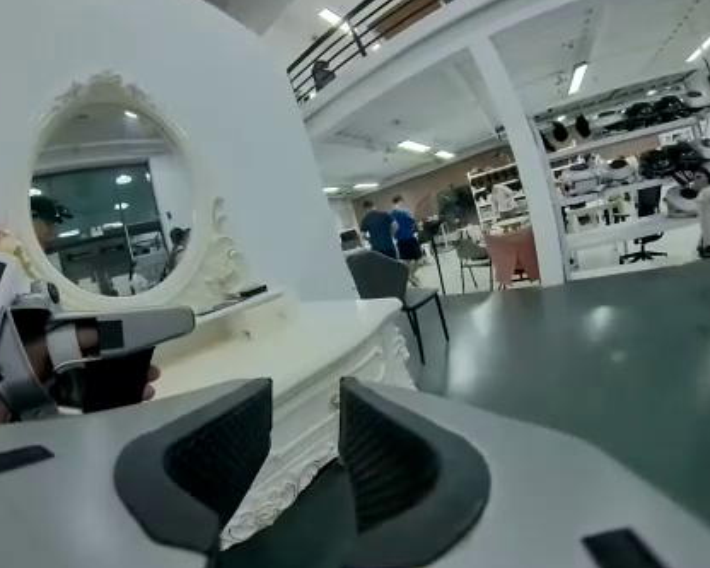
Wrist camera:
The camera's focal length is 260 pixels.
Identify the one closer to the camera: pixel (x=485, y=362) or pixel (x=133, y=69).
pixel (x=133, y=69)

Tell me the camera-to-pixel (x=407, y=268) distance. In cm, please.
154.0

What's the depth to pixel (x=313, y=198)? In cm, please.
109.1

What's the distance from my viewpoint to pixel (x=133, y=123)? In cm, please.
49.3

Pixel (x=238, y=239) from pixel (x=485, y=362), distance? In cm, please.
151.1

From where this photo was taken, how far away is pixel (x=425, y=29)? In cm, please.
185.4

